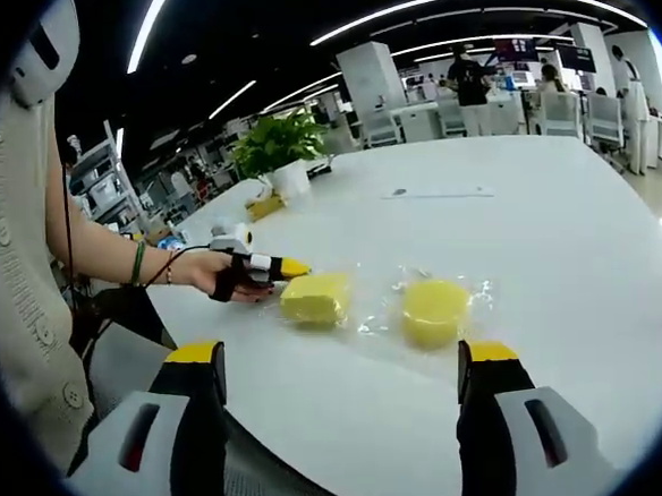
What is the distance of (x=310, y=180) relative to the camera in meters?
1.03

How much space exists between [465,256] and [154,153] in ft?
21.70

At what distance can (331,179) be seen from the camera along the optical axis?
3.055 feet

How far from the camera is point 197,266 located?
1.155ft

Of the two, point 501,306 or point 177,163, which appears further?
point 177,163

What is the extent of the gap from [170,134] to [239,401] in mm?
6028

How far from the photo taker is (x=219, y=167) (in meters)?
5.52

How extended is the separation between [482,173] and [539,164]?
0.647 feet

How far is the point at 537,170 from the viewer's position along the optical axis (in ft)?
1.41

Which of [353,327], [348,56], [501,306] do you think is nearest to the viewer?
[501,306]

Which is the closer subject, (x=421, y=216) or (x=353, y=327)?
(x=353, y=327)

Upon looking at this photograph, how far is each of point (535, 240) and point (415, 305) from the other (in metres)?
0.24

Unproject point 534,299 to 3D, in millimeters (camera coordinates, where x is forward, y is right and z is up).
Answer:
(210, 249, -67)

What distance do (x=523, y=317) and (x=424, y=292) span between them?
13.0 centimetres

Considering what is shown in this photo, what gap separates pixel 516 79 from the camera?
1757 mm

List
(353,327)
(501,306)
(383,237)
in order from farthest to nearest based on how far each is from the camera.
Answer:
(383,237)
(353,327)
(501,306)

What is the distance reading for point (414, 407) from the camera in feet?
0.61

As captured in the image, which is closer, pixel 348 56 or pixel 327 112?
pixel 348 56

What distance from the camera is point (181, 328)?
1.413 feet

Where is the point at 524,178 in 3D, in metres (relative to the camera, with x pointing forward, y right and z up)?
(0.430, 0.477, 0.169)

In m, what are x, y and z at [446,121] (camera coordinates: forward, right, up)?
(2.580, 1.514, 1.671)

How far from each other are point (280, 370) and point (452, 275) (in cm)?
26.9

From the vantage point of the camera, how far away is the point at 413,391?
20.1 cm
